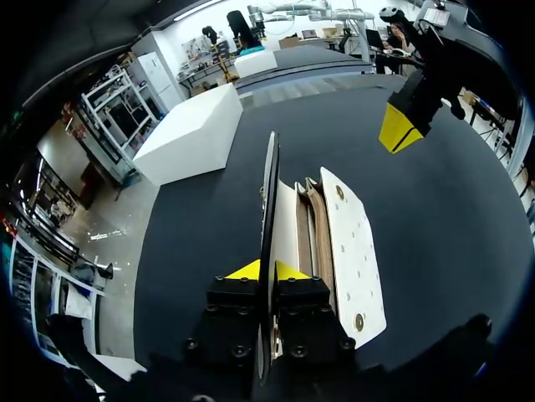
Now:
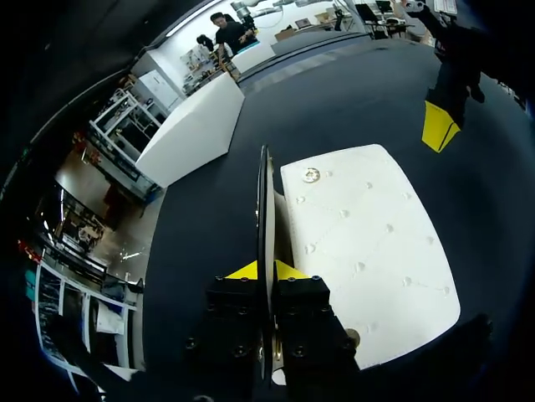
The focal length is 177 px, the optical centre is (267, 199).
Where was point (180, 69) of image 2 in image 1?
[179, 56]
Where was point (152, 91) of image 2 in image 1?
[147, 74]
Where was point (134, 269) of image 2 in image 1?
[102, 252]
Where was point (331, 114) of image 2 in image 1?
[321, 152]
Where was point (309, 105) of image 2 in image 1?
[303, 137]
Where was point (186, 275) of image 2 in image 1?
[184, 273]
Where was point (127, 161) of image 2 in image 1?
[111, 141]
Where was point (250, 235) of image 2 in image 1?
[244, 247]
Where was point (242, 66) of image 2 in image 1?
[242, 71]
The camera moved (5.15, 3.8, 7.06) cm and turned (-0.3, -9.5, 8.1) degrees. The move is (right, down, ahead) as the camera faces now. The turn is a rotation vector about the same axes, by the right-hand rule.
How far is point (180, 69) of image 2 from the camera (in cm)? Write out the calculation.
In image 1: (179, 56)
Lens distortion: too large to triangulate
Depth by eye ≈ 375.6 cm
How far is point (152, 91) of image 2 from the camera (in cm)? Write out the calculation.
In image 1: (147, 74)
Lens distortion: too large to triangulate
Depth by eye ≈ 309.5 cm
